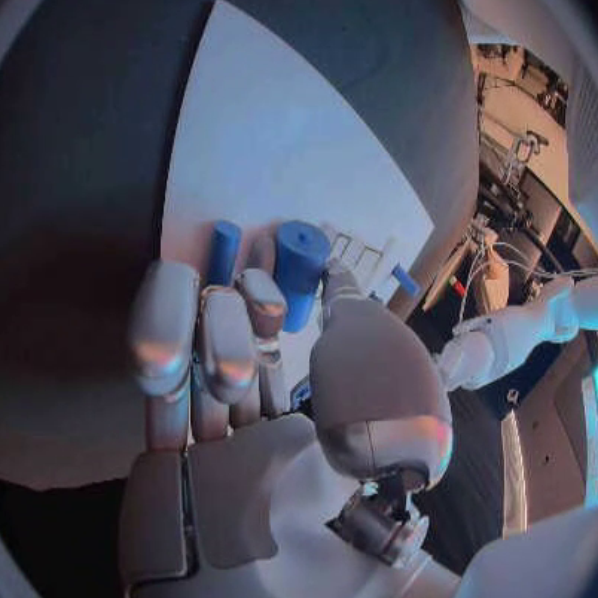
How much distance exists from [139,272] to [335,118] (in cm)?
13.2

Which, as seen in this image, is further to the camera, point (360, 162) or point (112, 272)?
point (360, 162)

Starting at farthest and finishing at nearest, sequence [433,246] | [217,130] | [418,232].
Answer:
[433,246] > [418,232] > [217,130]

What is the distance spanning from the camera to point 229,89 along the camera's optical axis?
0.214 ft

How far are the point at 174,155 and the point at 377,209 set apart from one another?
0.167m

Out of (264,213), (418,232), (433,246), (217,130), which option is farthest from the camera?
(433,246)

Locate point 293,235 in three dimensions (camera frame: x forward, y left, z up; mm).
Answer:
(117, 3, 30)

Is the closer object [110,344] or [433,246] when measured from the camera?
[110,344]

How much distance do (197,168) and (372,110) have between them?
0.118m

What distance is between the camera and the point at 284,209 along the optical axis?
11.9 centimetres

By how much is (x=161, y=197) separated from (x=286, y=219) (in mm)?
74

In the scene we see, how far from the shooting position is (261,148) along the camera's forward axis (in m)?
0.089

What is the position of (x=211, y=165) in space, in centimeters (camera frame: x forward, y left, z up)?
(8.0, 4.0, 5.0)

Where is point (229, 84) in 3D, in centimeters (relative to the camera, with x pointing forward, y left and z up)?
(6.3, 2.8, 7.4)

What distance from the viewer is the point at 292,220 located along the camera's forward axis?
125 millimetres

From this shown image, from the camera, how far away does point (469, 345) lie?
29.3 centimetres

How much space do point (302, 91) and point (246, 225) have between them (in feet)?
0.220

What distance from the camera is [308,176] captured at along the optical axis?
11.5 centimetres

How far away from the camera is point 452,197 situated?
30.2 centimetres

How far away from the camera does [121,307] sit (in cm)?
8.8

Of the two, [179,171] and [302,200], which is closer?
[179,171]

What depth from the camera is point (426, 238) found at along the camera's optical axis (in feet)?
1.037

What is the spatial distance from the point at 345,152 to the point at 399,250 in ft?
0.591
